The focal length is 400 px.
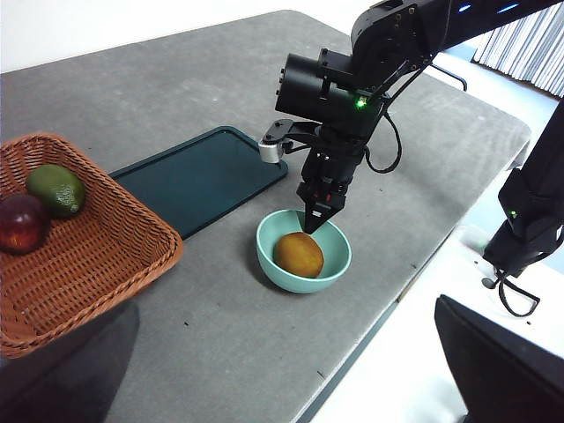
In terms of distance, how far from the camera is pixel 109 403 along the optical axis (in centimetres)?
10.7

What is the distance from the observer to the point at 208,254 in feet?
1.729

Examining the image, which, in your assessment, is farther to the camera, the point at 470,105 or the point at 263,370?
the point at 470,105

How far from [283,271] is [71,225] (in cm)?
28.1

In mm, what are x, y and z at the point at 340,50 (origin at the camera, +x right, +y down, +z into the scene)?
(139, -434, 1080)

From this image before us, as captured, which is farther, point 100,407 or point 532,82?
point 532,82

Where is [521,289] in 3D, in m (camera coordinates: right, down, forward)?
(0.325, 0.109, 0.563)

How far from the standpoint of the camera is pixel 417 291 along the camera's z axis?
542 millimetres

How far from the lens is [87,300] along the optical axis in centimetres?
44.4

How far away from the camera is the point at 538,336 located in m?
0.515

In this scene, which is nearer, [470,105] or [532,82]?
[470,105]

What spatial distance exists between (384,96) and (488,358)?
356 mm

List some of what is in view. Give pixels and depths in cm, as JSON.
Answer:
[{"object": "flat dark green rectangular plate", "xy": [198, 176], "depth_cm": 62.9}]

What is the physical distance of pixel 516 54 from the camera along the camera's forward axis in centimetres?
308.1

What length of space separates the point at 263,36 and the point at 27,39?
54.6 centimetres

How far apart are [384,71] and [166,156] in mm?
394

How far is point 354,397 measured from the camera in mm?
428

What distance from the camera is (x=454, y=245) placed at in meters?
0.612
